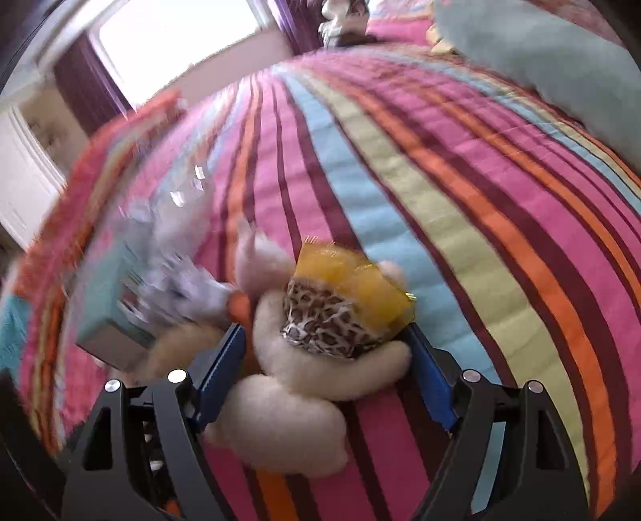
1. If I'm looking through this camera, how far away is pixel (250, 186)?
22.4cm.
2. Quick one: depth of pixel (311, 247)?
10.0cm.
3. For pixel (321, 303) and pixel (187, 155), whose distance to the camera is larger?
Pixel (187, 155).
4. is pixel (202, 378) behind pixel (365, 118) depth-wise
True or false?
False.
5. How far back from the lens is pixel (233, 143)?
33.6cm.
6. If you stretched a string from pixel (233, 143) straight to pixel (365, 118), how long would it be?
21.0cm.
